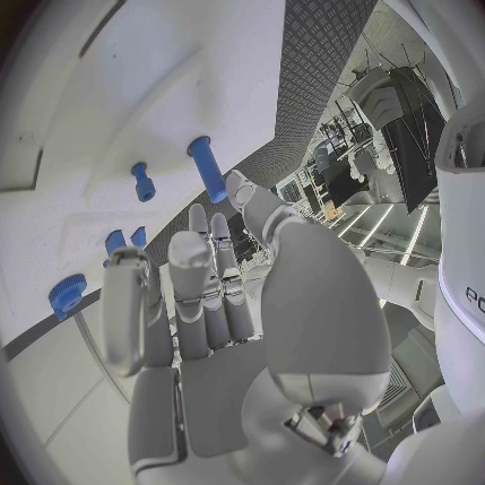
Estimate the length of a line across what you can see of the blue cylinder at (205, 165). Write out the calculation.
Actual span ≈ 4.6 cm
Edge pixels: (196, 139), (218, 201)
Span in pixels = √((218 - 196)² + (201 - 139)²) = 66 px
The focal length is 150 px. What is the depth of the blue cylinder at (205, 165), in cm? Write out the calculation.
Distance = focal length × actual span / span in pixels = 150 × 4.6 / 66 = 10.5 cm
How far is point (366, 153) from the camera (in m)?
1.90
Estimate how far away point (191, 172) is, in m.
0.15
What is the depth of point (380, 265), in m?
0.36
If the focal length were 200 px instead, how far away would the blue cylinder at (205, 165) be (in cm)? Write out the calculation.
Distance = focal length × actual span / span in pixels = 200 × 4.6 / 66 = 13.9 cm
